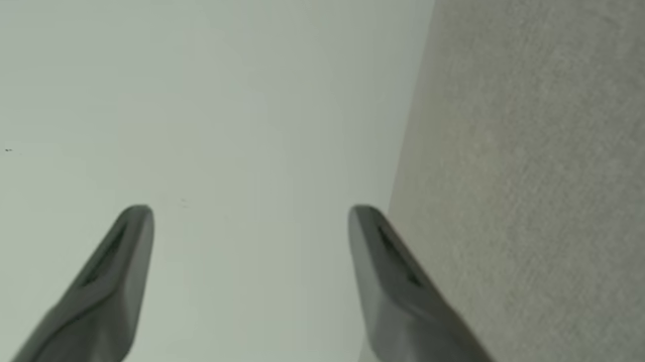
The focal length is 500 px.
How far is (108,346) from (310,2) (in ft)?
1.799

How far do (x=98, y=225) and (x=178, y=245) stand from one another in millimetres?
127

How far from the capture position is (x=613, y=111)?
7.75 inches

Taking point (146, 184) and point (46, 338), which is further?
point (146, 184)

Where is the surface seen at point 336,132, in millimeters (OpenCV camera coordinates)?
(17, -65, 672)

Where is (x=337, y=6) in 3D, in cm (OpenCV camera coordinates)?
(1.5, -20.1, 57.8)

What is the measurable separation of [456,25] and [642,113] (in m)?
0.175

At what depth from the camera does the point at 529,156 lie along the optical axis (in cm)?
24.7

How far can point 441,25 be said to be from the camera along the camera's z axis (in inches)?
14.46

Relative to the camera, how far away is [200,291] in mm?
817

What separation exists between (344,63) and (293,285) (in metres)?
0.393

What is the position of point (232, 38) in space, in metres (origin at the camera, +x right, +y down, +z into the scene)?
(-0.108, -0.171, 0.583)

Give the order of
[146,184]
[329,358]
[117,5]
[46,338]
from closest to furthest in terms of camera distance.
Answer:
[46,338], [117,5], [146,184], [329,358]

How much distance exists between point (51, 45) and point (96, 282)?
1.930ft

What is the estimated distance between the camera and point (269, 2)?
56.6cm

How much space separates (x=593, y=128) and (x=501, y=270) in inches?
3.66

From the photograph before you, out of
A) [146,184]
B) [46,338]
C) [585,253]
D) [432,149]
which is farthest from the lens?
[146,184]

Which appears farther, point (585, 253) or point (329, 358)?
point (329, 358)

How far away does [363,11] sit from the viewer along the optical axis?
0.587 meters

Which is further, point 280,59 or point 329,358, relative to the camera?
point 329,358

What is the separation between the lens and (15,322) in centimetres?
81.1

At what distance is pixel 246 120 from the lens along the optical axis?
2.117ft

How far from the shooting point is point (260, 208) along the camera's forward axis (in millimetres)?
730
